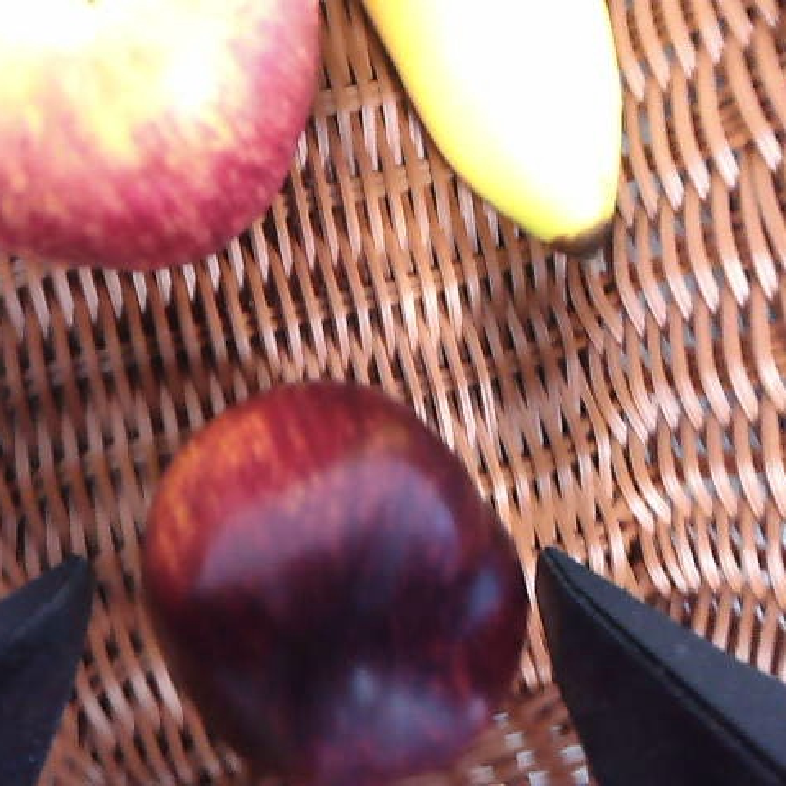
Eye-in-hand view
[request] Quick one: in the hand's frame, is the banana up or down from the tool line, and how far? Give it in cm. Write numbers in words.
[reply] Seven centimetres up
[request] How far forward until the jaws are level with the banana? Give it in cm. Write numbers in words.
[reply] Three centimetres
[request] can u tell if the red-yellow apple is left or right of gripper
[reply] Left
[request] Relative move from jaws to the plum? Give it in cm. Write numbers in words.
[reply] Zero centimetres to the right, one centimetre up, two centimetres back
[request] Should the TCP slide left or right to align with the banana?
[reply] Right
